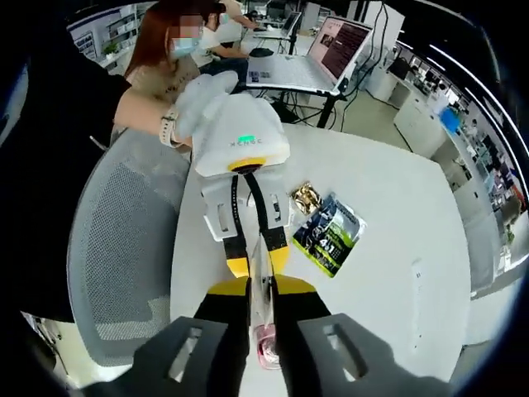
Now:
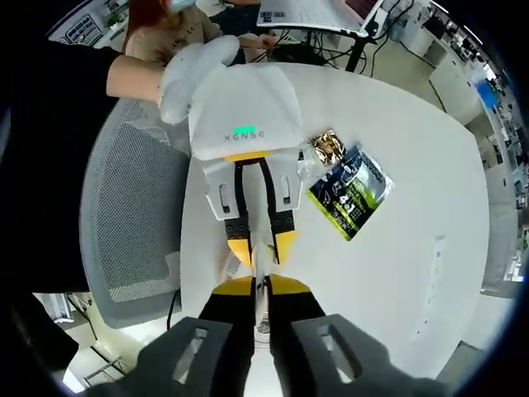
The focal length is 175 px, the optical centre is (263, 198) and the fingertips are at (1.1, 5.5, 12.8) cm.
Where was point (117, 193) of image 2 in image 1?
[109, 233]
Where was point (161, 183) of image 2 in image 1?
[151, 233]
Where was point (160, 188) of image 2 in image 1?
[150, 238]
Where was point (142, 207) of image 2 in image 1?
[132, 251]
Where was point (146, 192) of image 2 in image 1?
[137, 238]
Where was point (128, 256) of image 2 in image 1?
[116, 296]
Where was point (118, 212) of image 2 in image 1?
[109, 252]
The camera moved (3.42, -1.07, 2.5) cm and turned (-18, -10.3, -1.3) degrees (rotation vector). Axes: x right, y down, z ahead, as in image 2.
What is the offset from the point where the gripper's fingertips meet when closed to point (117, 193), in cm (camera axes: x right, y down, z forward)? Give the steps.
In image 1: (109, 233)
Lens distortion: significant, but it mostly cancels in the depth
Without the rotation = (109, 233) rotated by (18, 10.3, 1.3) degrees = (159, 174)
Parallax in x = 159 - 117 = 42 px
Pixels from centre = 159 - 263 = -104 px
Depth = (focal length * move right - pixels from centre * move ahead) / parallax = (175 * 3.42 - (-104) * 2.5) / 42 = (598.5 - (-260)) / 42 = 858.5 / 42 = 20.4 cm
Right of the camera: about -22.9 cm
Down from the camera: about -0.8 cm
Offset = (right, down, depth) - fingertips = (-22.9, -0.8, 20.4) - (1.1, 5.5, 12.8) = (-24.0, -6.3, 7.6) cm
Between the fingers? no
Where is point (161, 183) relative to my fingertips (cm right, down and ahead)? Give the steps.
In image 1: (151, 233)
Lens distortion: too large to triangulate
Depth by eye: about 28.4 cm
Right of the camera: about -18.8 cm
Down from the camera: about -2.8 cm
Offset = (right, down, depth) - fingertips = (-18.8, -2.8, 28.4) - (1.1, 5.5, 12.8) = (-19.9, -8.3, 15.6) cm
Between the fingers? no
